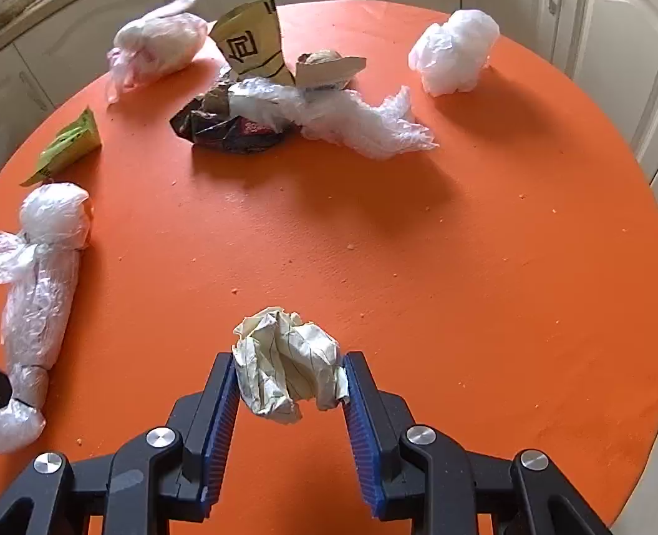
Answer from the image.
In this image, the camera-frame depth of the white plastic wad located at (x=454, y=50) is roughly 8.4 inches.
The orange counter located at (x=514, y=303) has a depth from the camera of 6.2 inches.
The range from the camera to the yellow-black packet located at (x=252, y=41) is 8.4 inches.
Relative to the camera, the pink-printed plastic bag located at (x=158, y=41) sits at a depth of 11.3 inches.
